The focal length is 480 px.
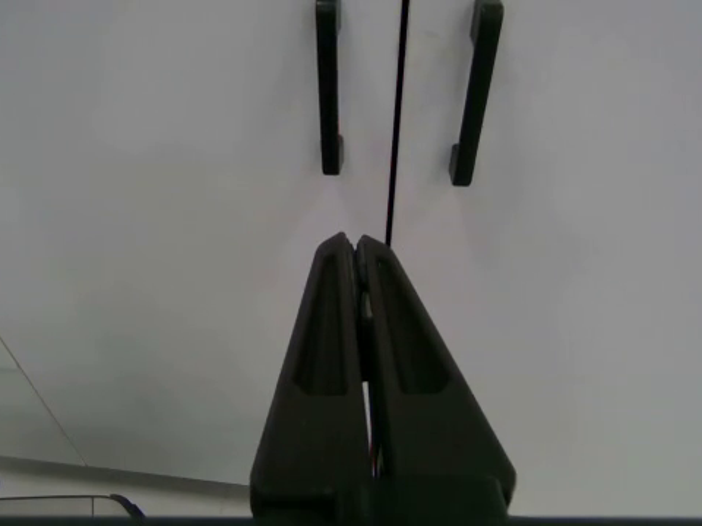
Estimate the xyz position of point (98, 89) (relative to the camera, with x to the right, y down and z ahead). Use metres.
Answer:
(-0.150, -0.103, 0.272)

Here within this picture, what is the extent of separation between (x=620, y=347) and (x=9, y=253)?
1.614ft

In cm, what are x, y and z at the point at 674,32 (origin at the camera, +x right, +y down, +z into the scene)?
(15.6, -11.2, 23.9)

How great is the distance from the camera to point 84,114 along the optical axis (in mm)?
283

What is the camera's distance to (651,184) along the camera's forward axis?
294mm

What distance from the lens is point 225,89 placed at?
272mm

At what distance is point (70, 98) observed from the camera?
27.6cm

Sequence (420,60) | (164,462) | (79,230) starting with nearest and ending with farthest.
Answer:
(420,60) → (79,230) → (164,462)

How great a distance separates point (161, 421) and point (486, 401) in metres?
0.35

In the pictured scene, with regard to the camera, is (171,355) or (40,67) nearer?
(40,67)

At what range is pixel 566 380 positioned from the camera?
0.42 metres

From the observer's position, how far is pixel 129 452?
0.57 meters

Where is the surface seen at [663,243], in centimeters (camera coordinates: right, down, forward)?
(20.2, -1.3, 32.2)

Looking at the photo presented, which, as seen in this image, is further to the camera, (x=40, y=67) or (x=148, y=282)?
(x=148, y=282)

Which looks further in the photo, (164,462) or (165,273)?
(164,462)

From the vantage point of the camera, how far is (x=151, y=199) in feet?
1.06

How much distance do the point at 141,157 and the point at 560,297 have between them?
12.12 inches

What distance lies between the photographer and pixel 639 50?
9.63 inches

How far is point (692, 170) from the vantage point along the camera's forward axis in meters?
0.29

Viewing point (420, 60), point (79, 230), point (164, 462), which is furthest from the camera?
point (164, 462)

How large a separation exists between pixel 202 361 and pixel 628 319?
14.23 inches

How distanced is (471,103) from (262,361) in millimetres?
302

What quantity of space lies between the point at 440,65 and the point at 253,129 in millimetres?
115
